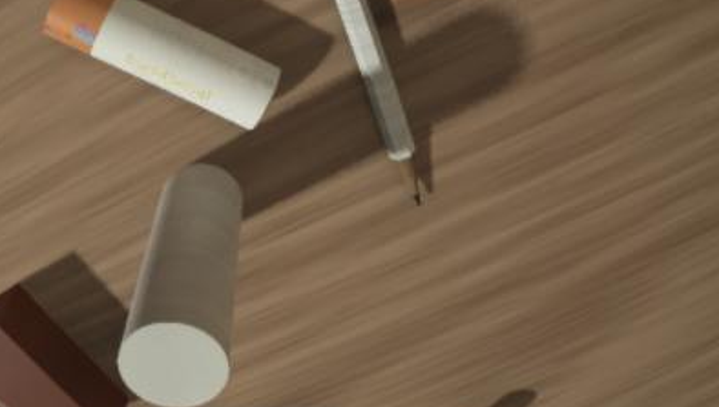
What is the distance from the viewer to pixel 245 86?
0.23 m

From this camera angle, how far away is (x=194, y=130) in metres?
0.26

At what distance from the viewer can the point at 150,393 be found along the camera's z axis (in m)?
0.20

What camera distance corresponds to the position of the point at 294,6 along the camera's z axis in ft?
0.79

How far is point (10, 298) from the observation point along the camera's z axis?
0.27 m
